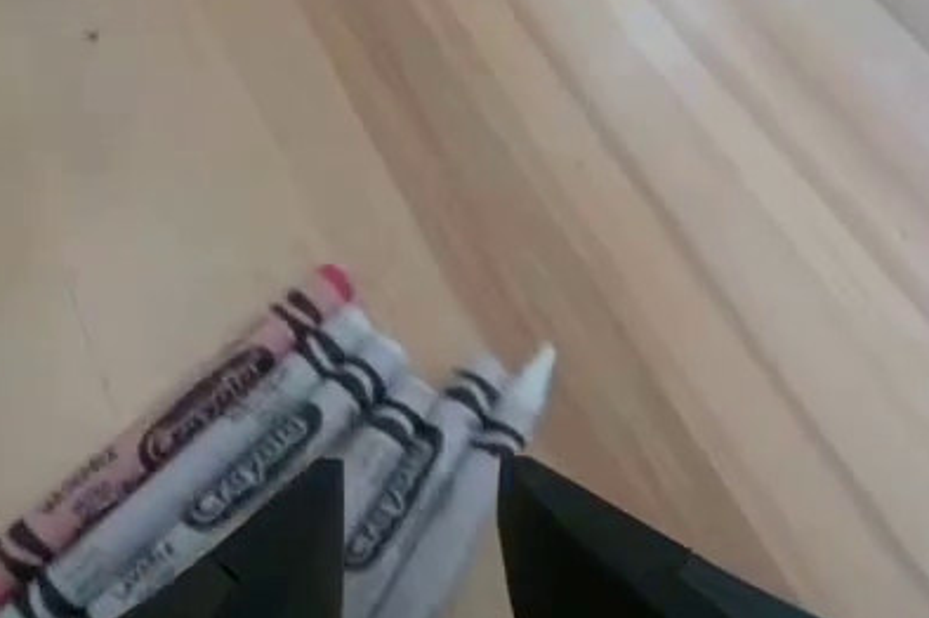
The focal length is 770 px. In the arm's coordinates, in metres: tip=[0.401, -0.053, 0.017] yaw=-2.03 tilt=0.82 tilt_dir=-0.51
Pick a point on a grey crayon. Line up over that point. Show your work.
Grey crayon: at (423, 503)
Spot straight below the gripper: (414, 520)
Offset right in the picture ≈ 0.002 m
Offset up in the picture ≈ 0.003 m
Picture right, in the arm's axes = (cos(yaw), sin(yaw)) = (cos(-2.03), sin(-2.03)) = (-0.443, -0.896)
Picture up, in the arm's axes = (-sin(yaw), cos(yaw)) = (0.896, -0.443)
Move = offset right × picture right + offset up × picture up = 0.002 × (-0.443, -0.896) + 0.003 × (0.896, -0.443) = (0.002, -0.003) m
Target = tip + move = (0.401, -0.053) + (0.002, -0.003) = (0.403, -0.056) m
Distance to move = √(0.002² + (-0.003)²) = 0.004 m
Lined up before the move (within 0.02 m)? 0.004 < 0.02, so yes
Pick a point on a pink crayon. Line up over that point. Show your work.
Pink crayon: at (175, 432)
Spot straight below the gripper: (414, 520)
Offset right in the picture ≈ -0.041 m
Offset up in the picture ≈ 0.014 m
Picture right, in the arm's axes = (cos(yaw), sin(yaw)) = (cos(-2.03), sin(-2.03)) = (-0.443, -0.896)
Picture up, in the arm's axes = (-sin(yaw), cos(yaw)) = (0.896, -0.443)
Move = offset right × picture right + offset up × picture up = -0.041 × (-0.443, -0.896) + 0.014 × (0.896, -0.443) = (0.031, 0.031) m
Target = tip + move = (0.401, -0.053) + (0.031, 0.031) = (0.432, -0.022) m
Distance to move = √(0.031² + 0.031²) = 0.044 m
Lined up before the move (within 0.02 m)? 0.044 ≥ 0.02, so no
